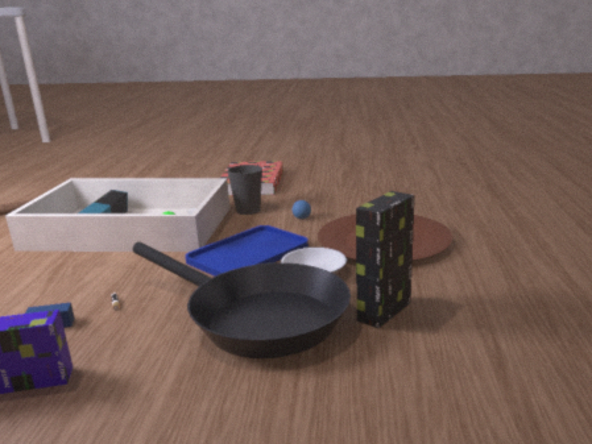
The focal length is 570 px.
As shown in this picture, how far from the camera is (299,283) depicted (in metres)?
0.935

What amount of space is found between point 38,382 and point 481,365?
1.867 ft

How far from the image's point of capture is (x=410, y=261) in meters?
0.859

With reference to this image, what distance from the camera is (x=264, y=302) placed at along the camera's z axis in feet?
2.986

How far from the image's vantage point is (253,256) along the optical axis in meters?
1.088

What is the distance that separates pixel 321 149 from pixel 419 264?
0.946m

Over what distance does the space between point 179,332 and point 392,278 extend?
32.4 centimetres

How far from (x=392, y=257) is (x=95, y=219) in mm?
620

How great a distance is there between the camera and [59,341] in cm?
72.8

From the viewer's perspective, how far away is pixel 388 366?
73.2 centimetres

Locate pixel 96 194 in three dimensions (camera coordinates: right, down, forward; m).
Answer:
(-0.473, -0.065, 1.389)

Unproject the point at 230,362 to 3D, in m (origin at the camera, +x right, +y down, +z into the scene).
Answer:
(-0.088, 0.190, 0.762)

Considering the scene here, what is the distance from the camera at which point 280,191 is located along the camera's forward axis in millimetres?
1480

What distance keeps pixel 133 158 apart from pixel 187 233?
0.858 metres

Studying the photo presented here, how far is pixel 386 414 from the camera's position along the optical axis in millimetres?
645

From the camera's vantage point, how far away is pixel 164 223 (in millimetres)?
1116

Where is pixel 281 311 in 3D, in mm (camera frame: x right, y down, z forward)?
(-22, 140, 879)
